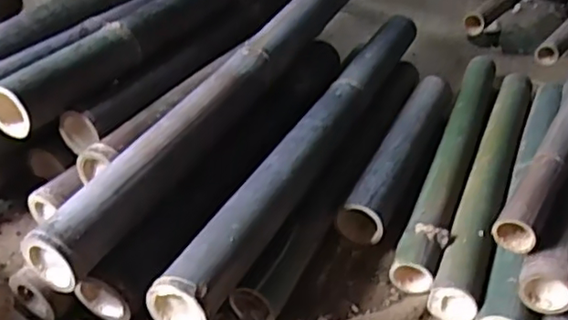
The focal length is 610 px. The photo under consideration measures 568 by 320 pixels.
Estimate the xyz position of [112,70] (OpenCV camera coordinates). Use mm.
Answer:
(-244, -127, 861)

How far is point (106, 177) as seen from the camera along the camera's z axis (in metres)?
0.687

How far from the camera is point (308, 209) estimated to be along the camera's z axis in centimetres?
82.5

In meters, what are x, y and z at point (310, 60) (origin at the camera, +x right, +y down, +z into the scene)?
(0.044, -0.169, 1.032)

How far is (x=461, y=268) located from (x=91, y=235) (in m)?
0.449

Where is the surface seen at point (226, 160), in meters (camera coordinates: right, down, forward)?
(-0.080, 0.001, 0.850)

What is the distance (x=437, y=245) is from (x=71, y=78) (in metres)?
0.540

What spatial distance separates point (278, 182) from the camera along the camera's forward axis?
0.769 meters

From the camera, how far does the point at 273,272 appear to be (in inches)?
29.27

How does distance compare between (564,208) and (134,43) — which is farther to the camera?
(134,43)

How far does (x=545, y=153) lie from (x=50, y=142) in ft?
2.296

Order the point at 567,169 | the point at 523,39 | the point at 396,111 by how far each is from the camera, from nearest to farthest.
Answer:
the point at 567,169, the point at 396,111, the point at 523,39

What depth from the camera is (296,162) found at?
31.66 inches

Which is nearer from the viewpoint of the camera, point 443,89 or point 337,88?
point 337,88

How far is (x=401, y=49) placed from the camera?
115.2 cm

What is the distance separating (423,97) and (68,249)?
0.683 metres

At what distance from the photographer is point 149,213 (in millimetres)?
722

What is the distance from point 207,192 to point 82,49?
0.263 metres

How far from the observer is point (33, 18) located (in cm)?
104.5

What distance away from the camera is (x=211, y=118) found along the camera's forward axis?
31.20 inches

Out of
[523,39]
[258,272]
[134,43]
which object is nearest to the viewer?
[258,272]

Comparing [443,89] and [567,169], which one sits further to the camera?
[443,89]

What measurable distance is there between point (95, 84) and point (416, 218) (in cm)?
49.1
